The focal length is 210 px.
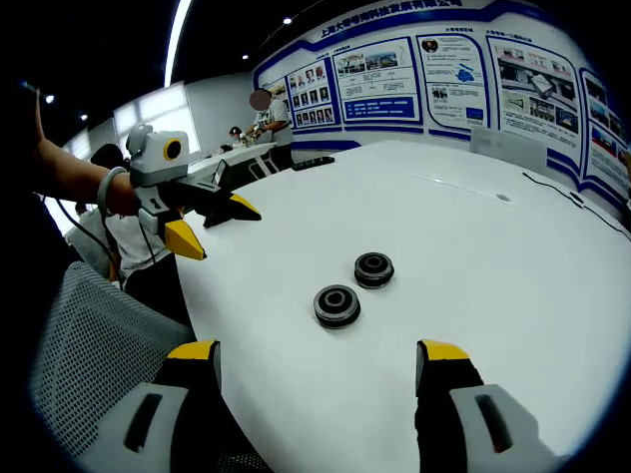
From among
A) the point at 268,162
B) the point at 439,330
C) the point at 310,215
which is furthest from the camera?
the point at 268,162

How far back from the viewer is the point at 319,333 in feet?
0.59

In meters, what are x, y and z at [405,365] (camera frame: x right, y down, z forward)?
(0.073, 0.103, 0.136)

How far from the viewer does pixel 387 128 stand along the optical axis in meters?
2.12

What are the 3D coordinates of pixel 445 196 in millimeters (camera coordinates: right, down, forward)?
(276, -89, 384)

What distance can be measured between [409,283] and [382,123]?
8.070 ft

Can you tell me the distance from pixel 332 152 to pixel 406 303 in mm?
3095

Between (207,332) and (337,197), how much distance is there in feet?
1.18

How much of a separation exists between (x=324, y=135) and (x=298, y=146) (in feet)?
2.39

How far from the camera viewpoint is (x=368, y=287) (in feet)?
0.71

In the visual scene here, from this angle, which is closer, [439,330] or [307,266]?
[439,330]

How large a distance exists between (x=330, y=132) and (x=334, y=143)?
0.18m

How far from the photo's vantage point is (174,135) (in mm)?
187

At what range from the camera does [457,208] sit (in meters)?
0.34

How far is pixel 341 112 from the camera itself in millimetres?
2471

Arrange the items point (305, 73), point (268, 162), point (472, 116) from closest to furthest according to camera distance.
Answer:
point (472, 116) → point (268, 162) → point (305, 73)

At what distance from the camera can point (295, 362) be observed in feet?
0.52

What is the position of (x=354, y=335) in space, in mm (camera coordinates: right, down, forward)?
(35, 88, 172)

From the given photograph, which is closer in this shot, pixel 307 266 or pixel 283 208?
pixel 307 266

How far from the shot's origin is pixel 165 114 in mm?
2766

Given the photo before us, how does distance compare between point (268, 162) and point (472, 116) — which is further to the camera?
point (268, 162)

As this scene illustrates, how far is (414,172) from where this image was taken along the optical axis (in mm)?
534

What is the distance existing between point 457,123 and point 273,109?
193.9 centimetres
